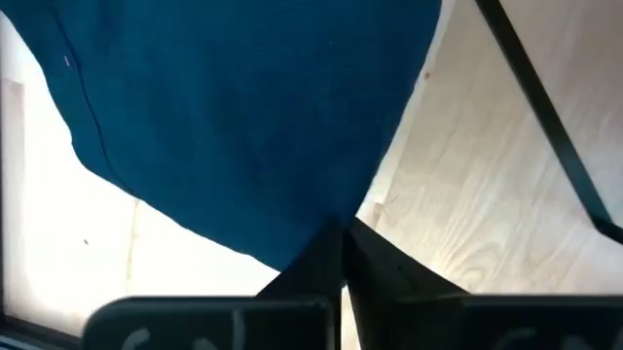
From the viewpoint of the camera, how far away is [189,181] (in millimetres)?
146

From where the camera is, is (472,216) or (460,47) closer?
(460,47)

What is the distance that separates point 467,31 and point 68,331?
0.415 m

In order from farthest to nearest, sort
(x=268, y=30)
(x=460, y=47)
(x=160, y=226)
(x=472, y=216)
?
(x=160, y=226), (x=472, y=216), (x=460, y=47), (x=268, y=30)

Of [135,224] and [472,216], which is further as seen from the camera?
[135,224]

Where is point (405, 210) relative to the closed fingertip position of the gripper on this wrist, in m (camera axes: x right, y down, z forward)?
(0.056, 0.004, 0.117)

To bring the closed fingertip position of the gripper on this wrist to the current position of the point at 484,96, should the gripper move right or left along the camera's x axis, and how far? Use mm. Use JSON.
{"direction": "right", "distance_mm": 99}

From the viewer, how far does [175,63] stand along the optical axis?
0.448 feet

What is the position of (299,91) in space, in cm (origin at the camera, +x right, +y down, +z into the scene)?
(-0.6, -3.6, 13.3)

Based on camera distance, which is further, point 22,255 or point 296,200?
point 22,255

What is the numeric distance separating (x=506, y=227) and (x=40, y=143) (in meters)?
0.358

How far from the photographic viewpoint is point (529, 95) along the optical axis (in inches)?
7.78

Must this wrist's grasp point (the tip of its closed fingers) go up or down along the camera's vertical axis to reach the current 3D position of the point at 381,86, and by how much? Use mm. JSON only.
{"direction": "up", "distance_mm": 58}

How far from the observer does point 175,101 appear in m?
0.140

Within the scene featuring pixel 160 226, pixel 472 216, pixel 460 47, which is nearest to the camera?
pixel 460 47

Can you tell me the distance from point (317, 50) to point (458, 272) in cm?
19.5

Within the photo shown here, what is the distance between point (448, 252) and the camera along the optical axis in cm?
23.1

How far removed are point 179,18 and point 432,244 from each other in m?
0.210

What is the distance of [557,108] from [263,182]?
0.192 m

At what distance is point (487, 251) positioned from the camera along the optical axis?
0.228m

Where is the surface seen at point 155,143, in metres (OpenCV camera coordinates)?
(-0.074, -0.016, 0.145)

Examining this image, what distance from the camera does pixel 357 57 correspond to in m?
0.130

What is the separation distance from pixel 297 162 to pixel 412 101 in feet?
0.358

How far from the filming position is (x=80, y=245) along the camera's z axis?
0.267 meters

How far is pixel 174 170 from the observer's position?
146 millimetres

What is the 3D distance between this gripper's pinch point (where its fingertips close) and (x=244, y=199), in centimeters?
5.3

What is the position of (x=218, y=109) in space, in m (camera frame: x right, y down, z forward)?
(-0.042, -0.030, 0.138)
